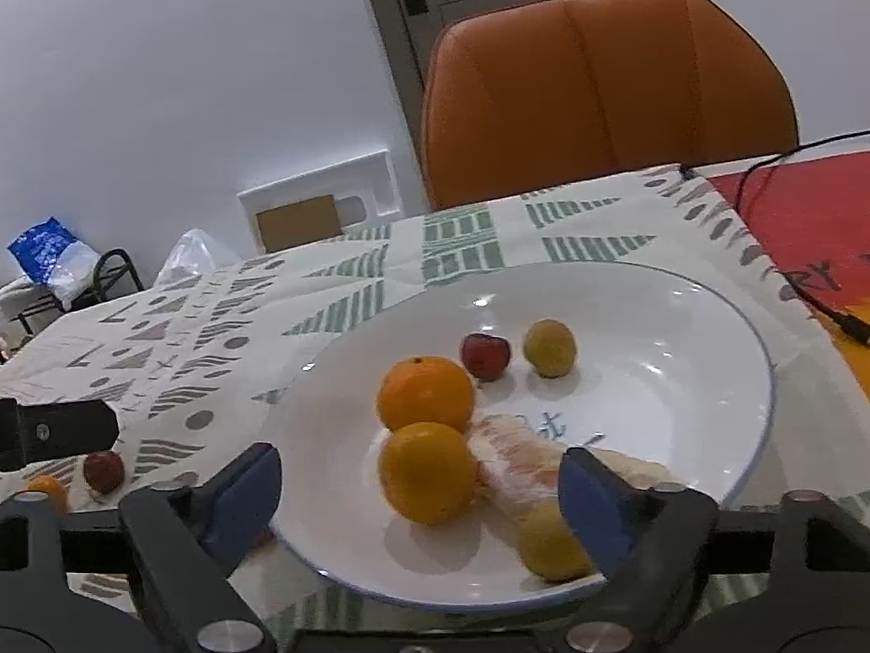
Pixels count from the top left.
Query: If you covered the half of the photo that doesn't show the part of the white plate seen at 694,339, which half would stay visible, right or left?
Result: right
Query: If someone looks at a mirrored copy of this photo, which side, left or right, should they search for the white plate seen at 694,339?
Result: left
